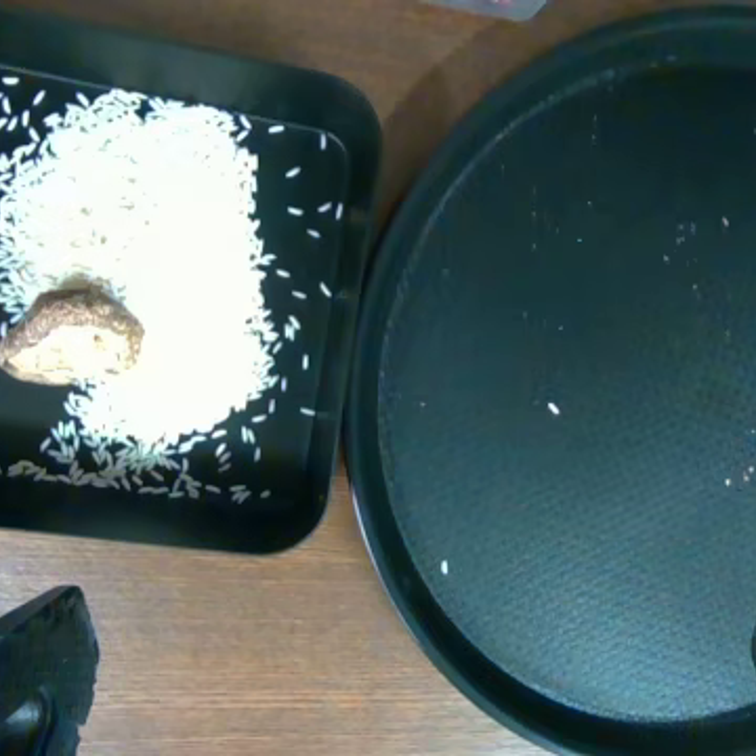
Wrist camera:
Is the black tray at pixel (631, 269) on the gripper's right or left side?
a: right
b: left
-> a
fingertips to the black tray at pixel (631, 269), forward component along the approach axis only?
a: 83.0 centimeters
b: 24.6 centimeters
c: 45.2 centimeters
-> b
